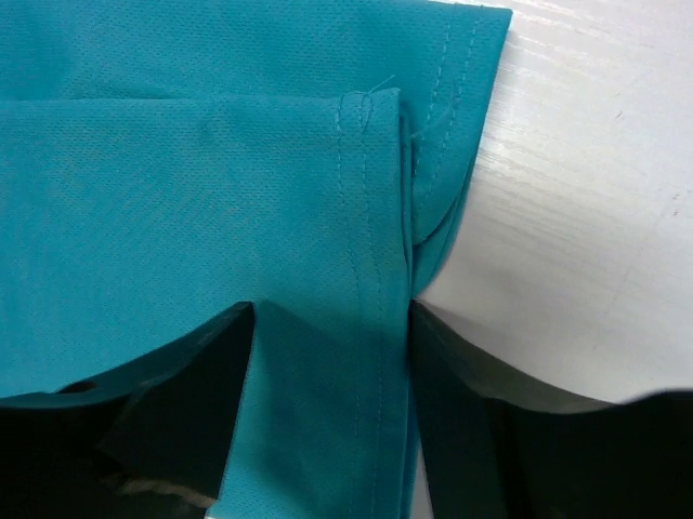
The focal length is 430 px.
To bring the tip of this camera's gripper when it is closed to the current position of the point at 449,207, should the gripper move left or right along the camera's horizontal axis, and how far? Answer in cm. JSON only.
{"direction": "right", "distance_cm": 3.7}

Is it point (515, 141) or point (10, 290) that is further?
point (10, 290)

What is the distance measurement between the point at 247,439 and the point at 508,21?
0.517ft

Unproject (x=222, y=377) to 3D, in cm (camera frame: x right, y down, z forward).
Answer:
(-3.3, 2.9, 11.1)

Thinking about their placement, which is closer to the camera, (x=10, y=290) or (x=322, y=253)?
(x=322, y=253)

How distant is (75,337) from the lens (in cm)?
16.2

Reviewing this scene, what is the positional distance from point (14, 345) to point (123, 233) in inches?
2.84

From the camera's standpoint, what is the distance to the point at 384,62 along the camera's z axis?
120 mm

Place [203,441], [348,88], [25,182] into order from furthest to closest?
[25,182] → [348,88] → [203,441]

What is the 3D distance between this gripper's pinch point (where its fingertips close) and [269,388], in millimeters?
35

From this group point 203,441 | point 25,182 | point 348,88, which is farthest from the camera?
point 25,182

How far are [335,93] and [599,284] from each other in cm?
10.2

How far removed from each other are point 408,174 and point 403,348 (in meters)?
0.056

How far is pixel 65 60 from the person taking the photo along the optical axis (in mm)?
143

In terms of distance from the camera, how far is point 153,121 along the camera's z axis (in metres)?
0.134

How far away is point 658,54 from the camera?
0.122 metres

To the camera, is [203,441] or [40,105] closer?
[203,441]

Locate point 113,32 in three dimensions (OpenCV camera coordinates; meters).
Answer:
(-0.076, -0.076, 0.137)

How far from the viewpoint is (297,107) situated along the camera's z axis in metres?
0.121

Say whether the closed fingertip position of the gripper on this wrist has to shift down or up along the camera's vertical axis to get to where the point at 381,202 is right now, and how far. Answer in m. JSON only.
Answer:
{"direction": "up", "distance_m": 0.035}

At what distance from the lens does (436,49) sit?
0.375ft

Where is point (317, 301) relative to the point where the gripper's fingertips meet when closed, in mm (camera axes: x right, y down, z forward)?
(-3, -5, -12)

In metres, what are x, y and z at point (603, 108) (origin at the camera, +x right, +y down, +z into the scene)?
(0.077, -0.047, 0.126)

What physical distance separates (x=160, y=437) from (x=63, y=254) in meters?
0.115

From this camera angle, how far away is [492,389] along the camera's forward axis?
0.075m

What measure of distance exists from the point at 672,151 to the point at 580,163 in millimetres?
25

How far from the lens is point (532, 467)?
0.055 meters
